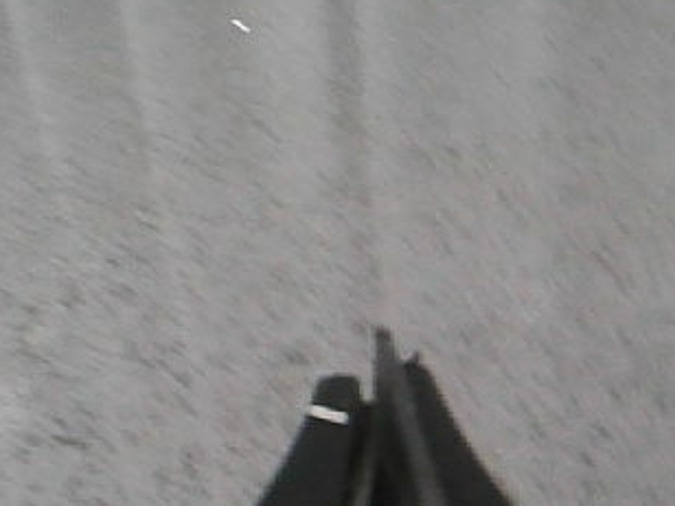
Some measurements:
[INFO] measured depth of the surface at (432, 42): 51.1 centimeters
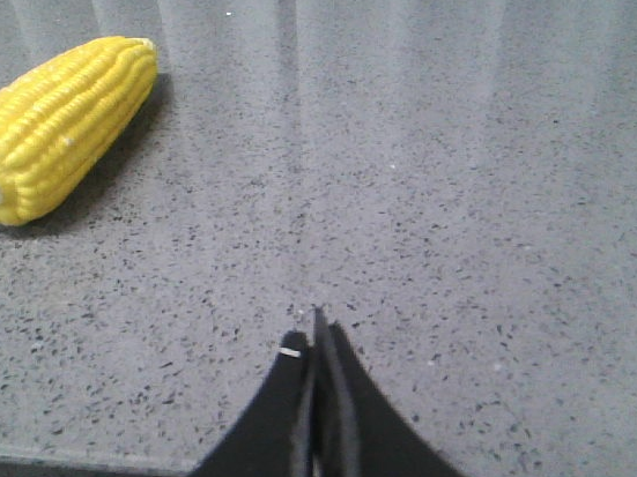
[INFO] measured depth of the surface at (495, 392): 17.0 centimeters
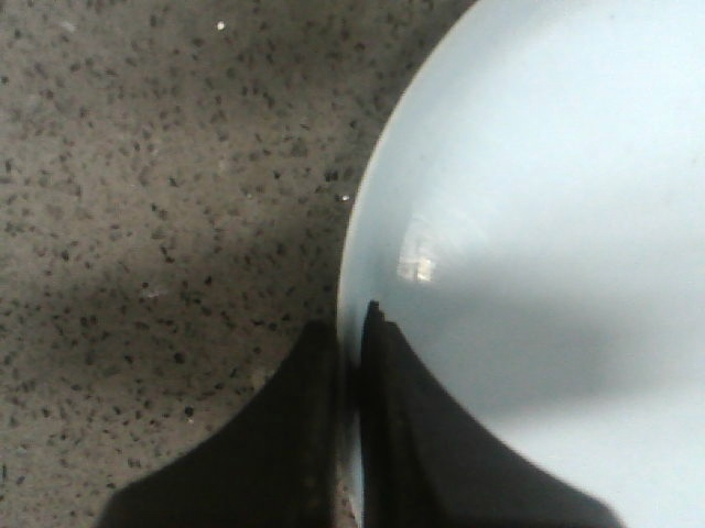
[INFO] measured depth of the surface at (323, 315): 12.6 centimeters
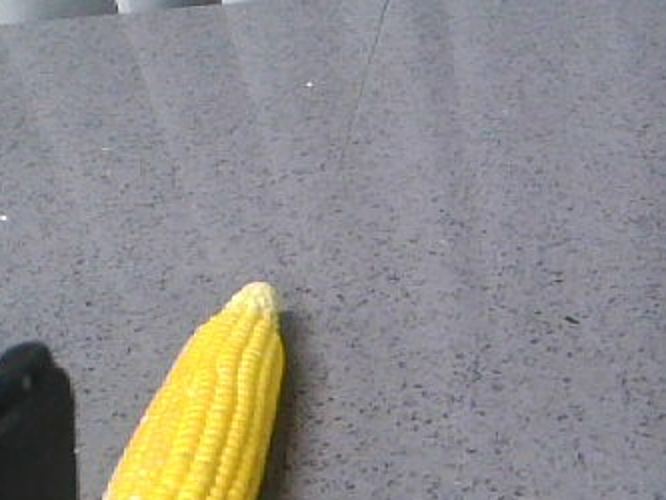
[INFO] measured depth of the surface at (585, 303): 42.8 centimeters
